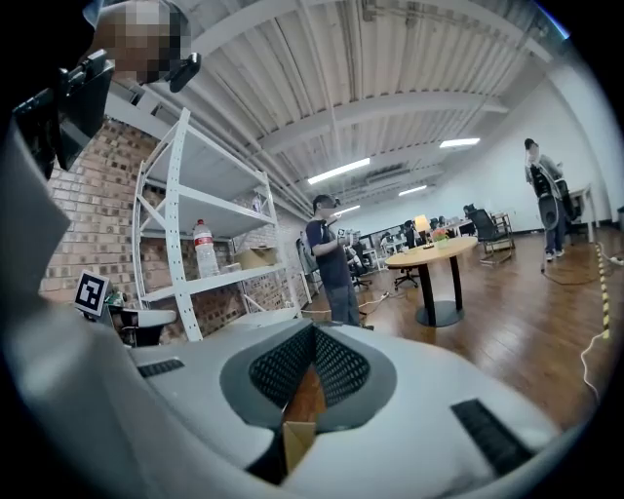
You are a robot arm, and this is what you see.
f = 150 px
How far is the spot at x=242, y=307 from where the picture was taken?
roughly 1.42 m
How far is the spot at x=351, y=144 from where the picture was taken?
roughly 2.56 m
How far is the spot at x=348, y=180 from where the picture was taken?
roughly 4.03 m
